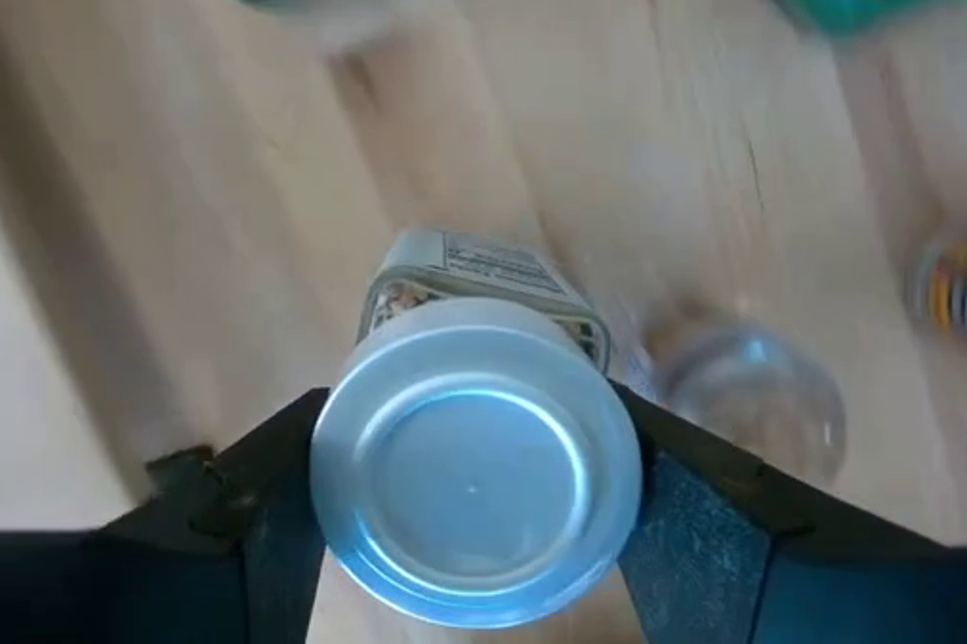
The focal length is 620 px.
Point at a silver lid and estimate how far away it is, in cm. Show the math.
Position in the image: (479, 469)
Endpoints: (350, 573), (591, 365)
Size in pixels = sqrt((591 - 350)^2 + (573 - 365)^2) = 318 px
True size ≈ 4.2 cm
Distance = focal length * true size / size in pixels = 620 * 4.2 / 318 = 8.2 cm
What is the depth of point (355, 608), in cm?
22.5
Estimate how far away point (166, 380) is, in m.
0.220
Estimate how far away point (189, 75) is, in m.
0.199
